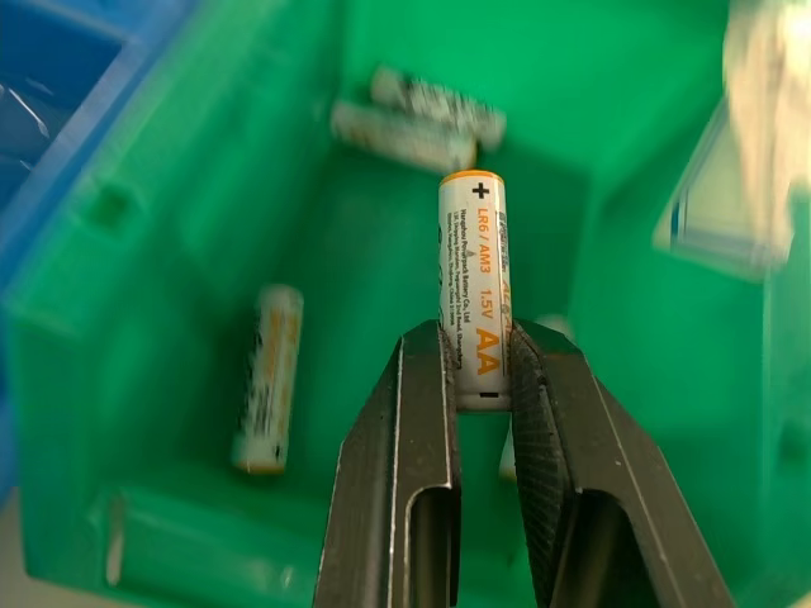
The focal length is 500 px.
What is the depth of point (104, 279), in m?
0.09
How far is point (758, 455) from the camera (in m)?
0.10
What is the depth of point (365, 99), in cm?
22.1
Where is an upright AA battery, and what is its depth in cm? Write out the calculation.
Pixel: (472, 285)
Opposite edges: (439, 290), (509, 289)
Span in the image = sqrt((509 - 439)^2 + (290 - 289)^2) = 70 px
Actual span ≈ 1.3 cm
Distance from the camera = focal length * actual span / span in the image = 500 * 1.3 / 70 = 9.3 cm
